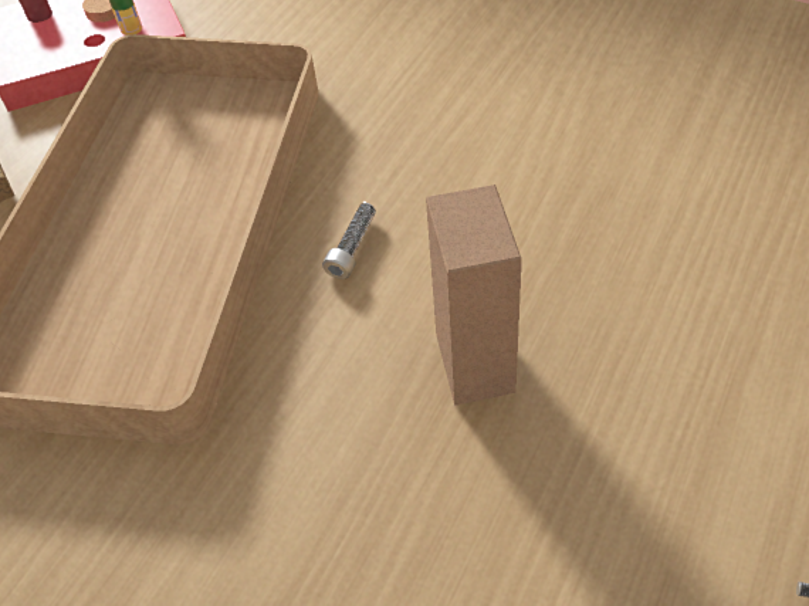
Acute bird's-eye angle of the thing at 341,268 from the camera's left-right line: 70 degrees
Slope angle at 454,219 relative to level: 0 degrees
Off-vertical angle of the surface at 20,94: 0 degrees
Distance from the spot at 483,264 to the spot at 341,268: 13.5 cm
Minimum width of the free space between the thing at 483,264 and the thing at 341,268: 5.7 cm
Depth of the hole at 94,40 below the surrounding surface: 0.6 cm
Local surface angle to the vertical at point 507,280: 0 degrees
